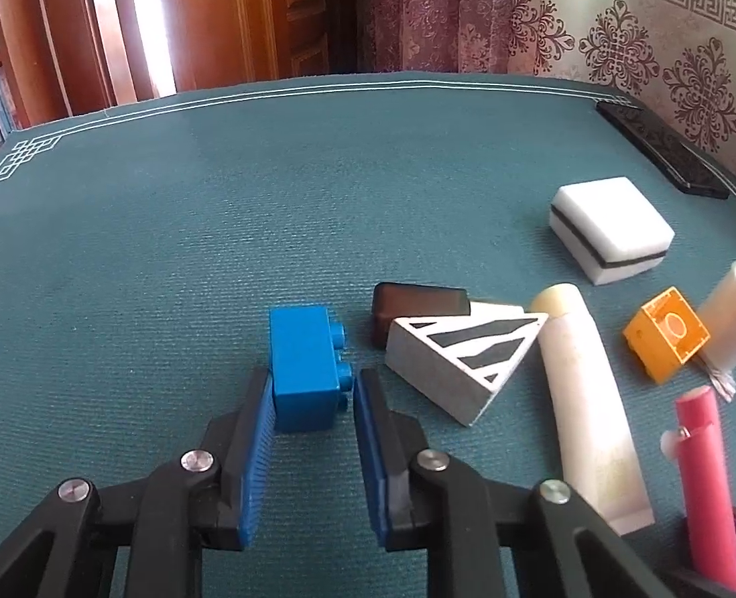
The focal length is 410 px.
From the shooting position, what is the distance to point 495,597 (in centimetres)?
4.8

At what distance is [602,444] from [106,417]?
18.0cm

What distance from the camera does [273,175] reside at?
241 millimetres

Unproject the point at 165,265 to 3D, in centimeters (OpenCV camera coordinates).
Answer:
(-10.0, -1.6, 18.7)

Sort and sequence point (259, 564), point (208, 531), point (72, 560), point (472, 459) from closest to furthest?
point (72, 560) → point (208, 531) → point (259, 564) → point (472, 459)

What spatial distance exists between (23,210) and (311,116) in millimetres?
239

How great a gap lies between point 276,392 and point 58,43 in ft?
4.041

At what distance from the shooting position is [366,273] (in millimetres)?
186

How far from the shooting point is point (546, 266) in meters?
0.193

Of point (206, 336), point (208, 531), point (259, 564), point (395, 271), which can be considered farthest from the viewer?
point (395, 271)

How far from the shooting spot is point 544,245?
204 mm

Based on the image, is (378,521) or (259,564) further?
(259,564)

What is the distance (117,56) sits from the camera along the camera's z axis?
0.907 metres

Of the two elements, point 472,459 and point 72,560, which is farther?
point 472,459

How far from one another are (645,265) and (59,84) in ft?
4.265

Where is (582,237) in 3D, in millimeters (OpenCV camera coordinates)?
(107, -28, 182)

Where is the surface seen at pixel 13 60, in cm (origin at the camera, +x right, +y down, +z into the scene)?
(-79.6, -54.9, 55.6)

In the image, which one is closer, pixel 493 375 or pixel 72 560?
pixel 72 560

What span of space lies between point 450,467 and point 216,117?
32.7 centimetres

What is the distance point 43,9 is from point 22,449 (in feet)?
3.961

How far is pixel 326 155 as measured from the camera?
0.845 ft

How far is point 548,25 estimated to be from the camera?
389 millimetres

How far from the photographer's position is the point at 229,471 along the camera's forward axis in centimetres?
7.5
